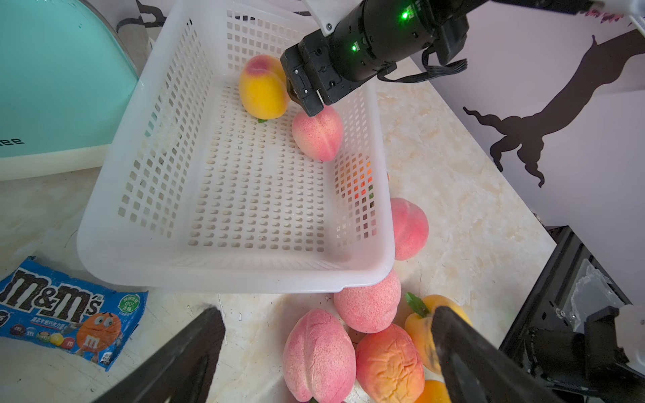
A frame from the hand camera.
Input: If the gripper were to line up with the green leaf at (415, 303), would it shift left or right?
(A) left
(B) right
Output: (B)
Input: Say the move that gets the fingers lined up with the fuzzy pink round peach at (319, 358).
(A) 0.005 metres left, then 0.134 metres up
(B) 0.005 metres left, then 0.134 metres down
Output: (B)
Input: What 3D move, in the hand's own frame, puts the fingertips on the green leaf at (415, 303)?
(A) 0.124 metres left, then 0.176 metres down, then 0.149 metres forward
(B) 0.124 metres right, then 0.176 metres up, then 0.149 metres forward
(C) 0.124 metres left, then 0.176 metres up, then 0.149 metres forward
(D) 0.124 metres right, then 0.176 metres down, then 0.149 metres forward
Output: (D)
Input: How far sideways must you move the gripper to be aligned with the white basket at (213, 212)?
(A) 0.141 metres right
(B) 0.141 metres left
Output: (B)
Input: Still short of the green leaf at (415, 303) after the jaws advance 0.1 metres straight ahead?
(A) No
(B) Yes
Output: (B)
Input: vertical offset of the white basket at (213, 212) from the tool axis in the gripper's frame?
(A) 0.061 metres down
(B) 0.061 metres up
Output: (A)
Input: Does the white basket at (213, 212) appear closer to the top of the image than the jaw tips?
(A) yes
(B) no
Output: (A)
